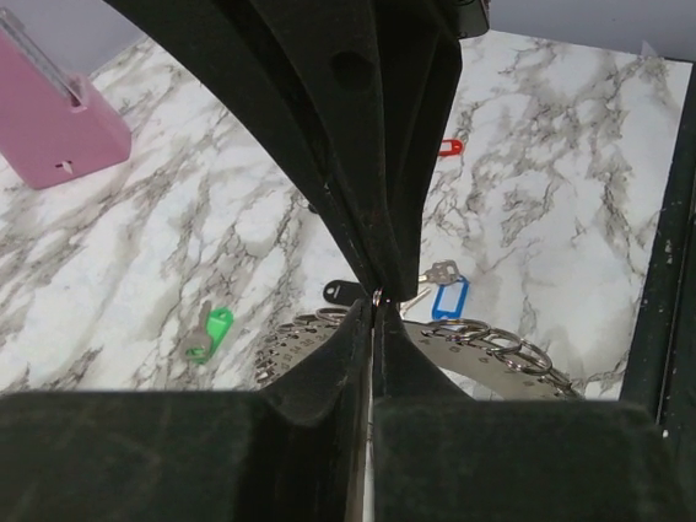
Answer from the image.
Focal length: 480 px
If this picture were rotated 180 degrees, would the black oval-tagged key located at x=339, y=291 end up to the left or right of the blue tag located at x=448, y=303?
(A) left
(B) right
B
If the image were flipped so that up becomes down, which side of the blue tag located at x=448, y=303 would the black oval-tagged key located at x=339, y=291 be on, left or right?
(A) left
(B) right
A
